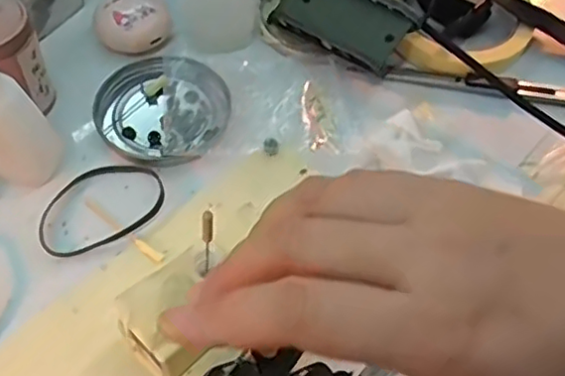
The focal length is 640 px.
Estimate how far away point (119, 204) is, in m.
0.346
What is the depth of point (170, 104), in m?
0.379
